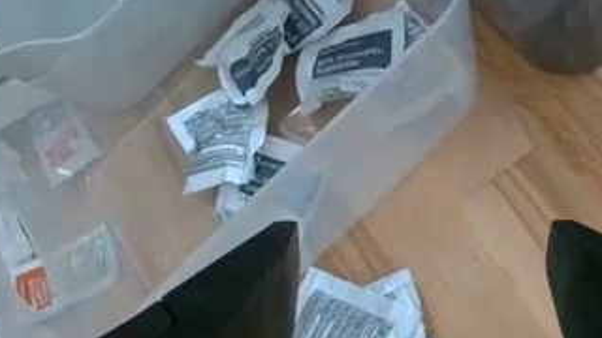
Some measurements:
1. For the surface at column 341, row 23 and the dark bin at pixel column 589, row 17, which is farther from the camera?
The surface at column 341, row 23.
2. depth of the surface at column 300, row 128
Around 10.9 in.
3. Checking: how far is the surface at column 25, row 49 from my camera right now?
Around 10.5 in.
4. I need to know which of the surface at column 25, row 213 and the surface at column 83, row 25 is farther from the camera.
The surface at column 83, row 25.
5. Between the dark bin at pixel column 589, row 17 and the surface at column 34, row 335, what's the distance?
Around 8.5 in.
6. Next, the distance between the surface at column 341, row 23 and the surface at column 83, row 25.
Around 6.5 in.
